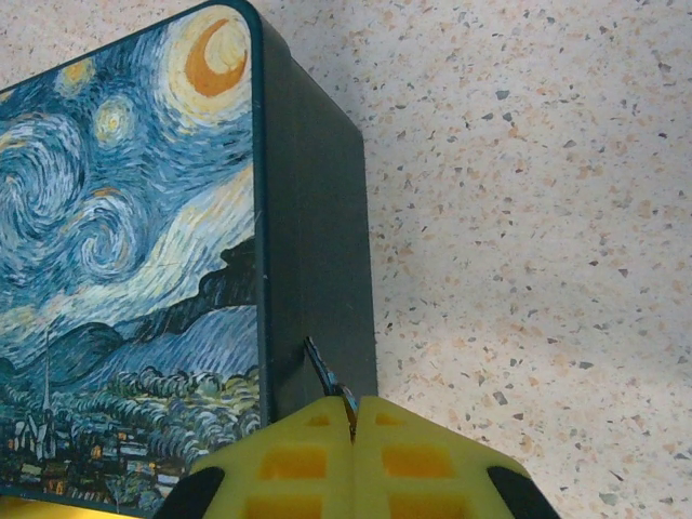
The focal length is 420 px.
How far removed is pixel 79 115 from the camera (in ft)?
0.399

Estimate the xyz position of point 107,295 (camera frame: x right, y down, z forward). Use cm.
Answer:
(-6.3, 0.8, 11.1)

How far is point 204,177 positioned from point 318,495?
0.074 metres

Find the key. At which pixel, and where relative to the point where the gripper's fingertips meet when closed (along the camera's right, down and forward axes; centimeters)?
(325, 373), offset (-0.6, -0.9, 0.7)

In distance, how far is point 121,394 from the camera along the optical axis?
10.6 centimetres

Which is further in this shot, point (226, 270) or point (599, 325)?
point (599, 325)

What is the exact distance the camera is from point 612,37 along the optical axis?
5.44 inches

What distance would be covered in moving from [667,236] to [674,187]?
0.049 ft

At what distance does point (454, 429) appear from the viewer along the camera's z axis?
5.71 inches

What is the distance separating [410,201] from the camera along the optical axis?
16.0 centimetres

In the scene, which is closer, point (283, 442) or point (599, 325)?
point (283, 442)

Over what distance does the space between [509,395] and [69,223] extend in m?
0.145

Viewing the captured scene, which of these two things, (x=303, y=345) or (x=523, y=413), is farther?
(x=523, y=413)

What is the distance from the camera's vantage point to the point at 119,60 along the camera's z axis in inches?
4.59

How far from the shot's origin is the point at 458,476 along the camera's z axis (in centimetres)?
6.1

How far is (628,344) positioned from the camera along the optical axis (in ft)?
0.419

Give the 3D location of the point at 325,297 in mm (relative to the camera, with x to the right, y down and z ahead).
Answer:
(-6, 10, 120)

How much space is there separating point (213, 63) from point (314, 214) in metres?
0.045
